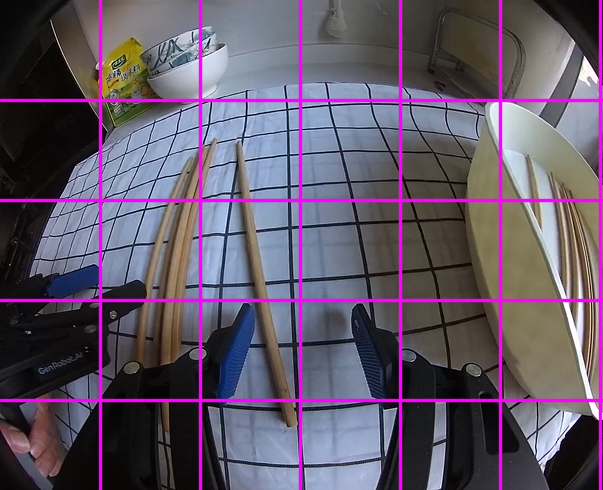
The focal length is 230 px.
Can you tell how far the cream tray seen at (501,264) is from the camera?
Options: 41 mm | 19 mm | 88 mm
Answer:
88 mm
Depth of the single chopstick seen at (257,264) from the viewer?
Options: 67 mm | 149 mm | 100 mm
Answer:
149 mm
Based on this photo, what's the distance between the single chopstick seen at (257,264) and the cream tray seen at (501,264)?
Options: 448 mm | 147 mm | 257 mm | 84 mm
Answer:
147 mm
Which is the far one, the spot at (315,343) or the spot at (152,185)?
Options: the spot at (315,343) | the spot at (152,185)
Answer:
the spot at (152,185)
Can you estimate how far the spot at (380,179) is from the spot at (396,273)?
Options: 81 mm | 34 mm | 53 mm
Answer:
81 mm
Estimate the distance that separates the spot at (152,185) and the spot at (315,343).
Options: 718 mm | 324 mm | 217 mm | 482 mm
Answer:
217 mm
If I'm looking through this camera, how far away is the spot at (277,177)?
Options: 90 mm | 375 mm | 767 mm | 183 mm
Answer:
183 mm
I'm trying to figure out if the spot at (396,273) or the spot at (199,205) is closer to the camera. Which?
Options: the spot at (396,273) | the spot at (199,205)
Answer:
the spot at (396,273)
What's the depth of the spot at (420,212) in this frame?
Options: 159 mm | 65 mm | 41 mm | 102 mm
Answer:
159 mm
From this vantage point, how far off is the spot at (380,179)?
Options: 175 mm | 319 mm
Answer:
175 mm
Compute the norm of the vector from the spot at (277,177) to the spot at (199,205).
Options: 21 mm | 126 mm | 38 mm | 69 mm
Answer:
69 mm
